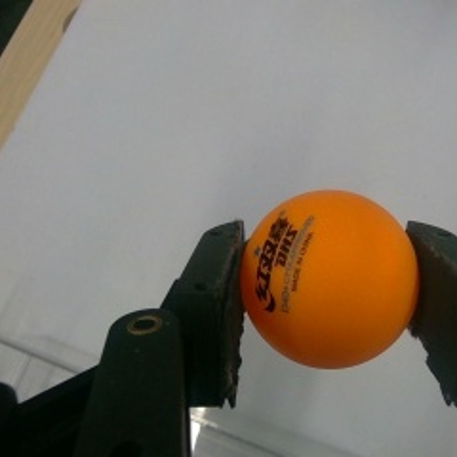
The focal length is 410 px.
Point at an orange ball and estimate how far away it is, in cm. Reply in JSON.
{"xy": [330, 267], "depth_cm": 7.1}
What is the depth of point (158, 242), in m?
0.32
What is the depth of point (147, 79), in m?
0.37
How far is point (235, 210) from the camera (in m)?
0.31
